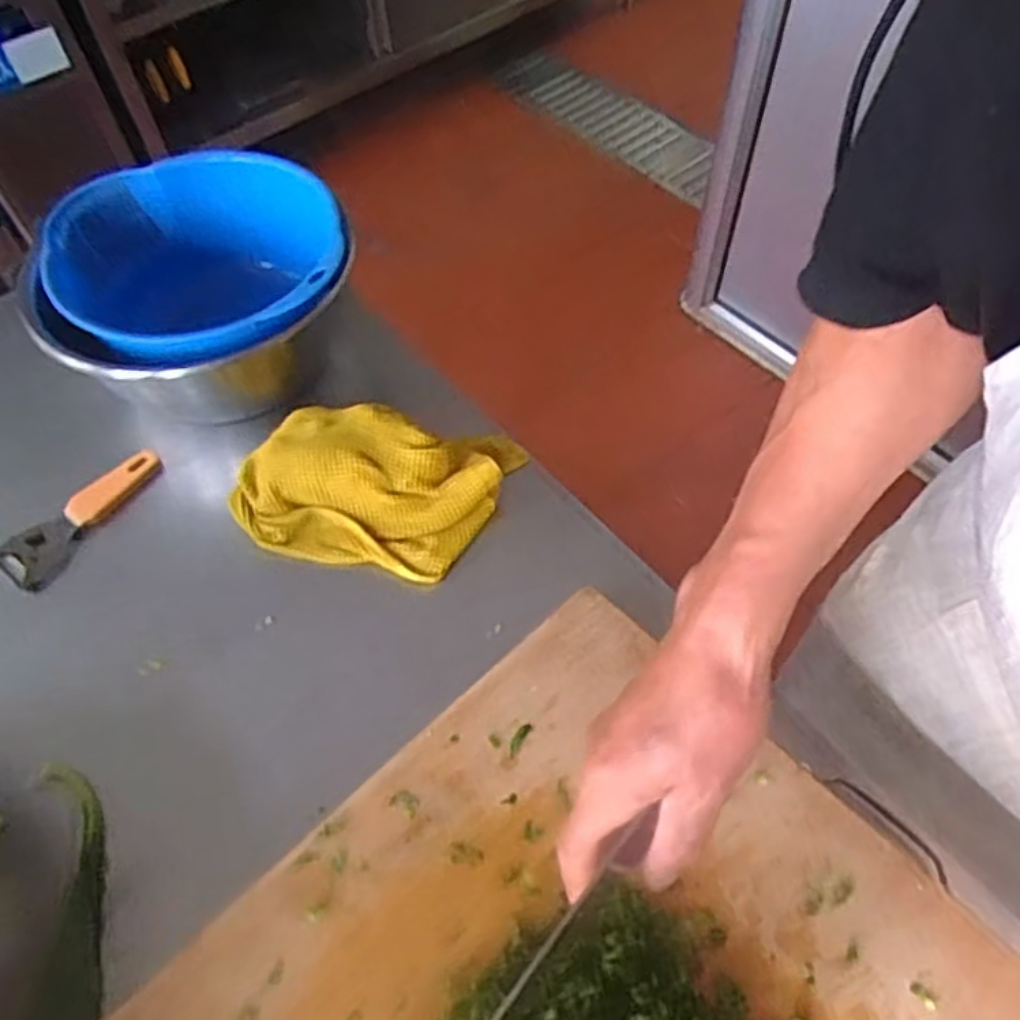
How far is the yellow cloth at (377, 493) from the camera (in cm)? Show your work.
Edges: (246, 457), (488, 524)
Actual size ≈ 20.8 cm
Size in the image = √((488 − 246)² + (524 − 457)²) = 251 px
Focal length ≈ 770 px
Distance = focal length × actual size ÷ size in the image = 770 × 20.8 ÷ 251 = 63.8 cm
